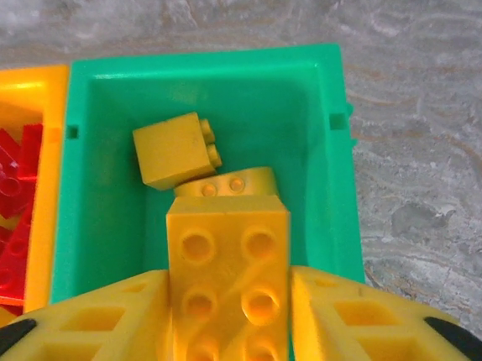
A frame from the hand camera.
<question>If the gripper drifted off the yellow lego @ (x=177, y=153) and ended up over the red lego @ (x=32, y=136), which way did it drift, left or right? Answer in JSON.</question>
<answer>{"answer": "left"}</answer>
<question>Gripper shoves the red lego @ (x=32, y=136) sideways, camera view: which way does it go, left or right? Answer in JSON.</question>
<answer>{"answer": "left"}</answer>
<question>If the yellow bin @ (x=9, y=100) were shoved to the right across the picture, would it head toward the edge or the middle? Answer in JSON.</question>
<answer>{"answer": "the middle"}</answer>
